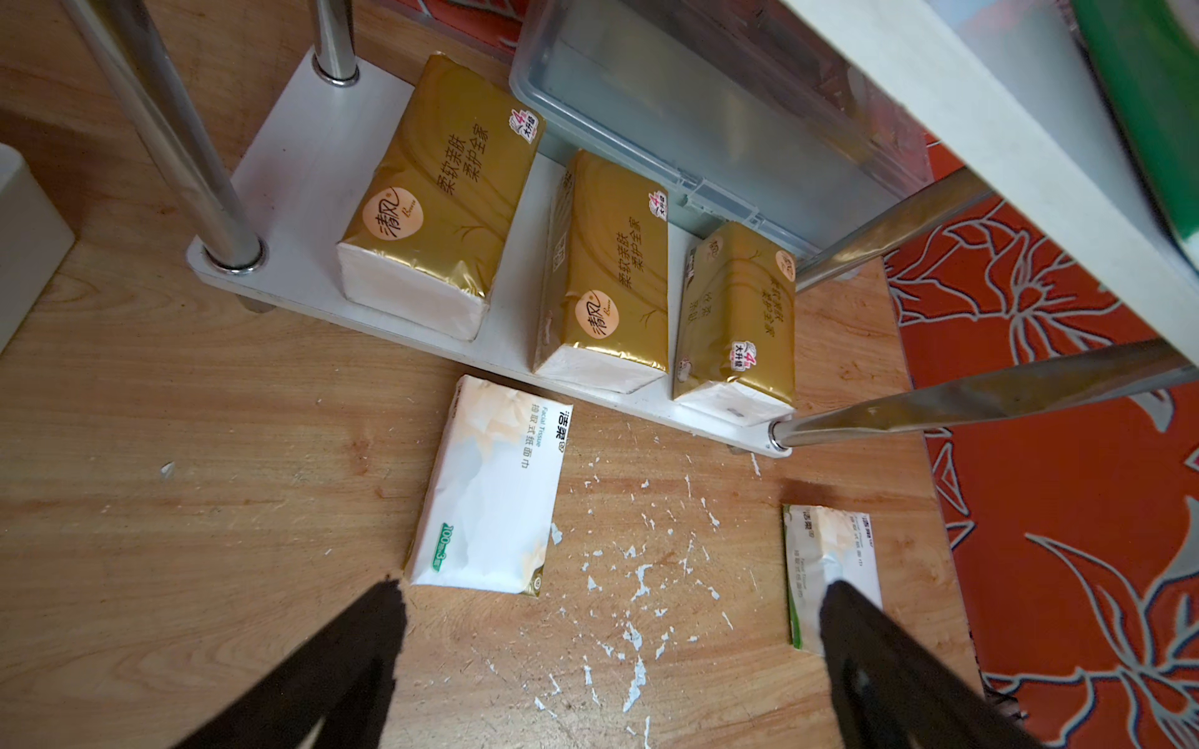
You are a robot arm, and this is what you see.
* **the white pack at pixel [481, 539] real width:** 9 centimetres.
